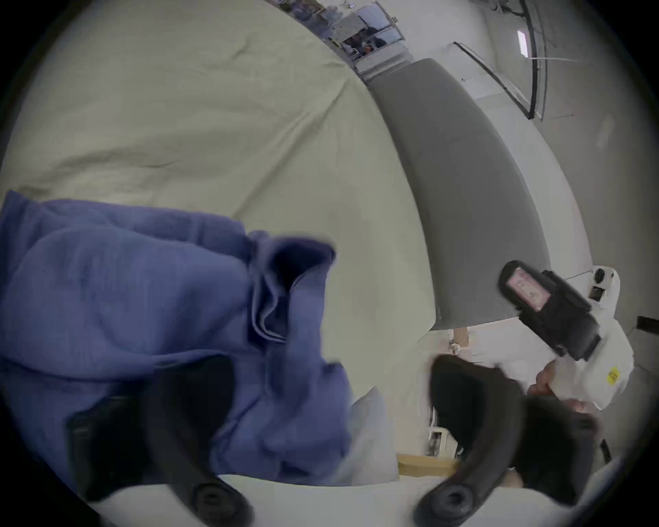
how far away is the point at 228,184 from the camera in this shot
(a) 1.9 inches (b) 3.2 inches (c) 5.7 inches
c
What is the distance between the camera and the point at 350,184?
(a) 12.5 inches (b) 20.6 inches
a
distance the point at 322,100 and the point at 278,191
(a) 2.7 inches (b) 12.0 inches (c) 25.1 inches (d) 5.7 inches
b
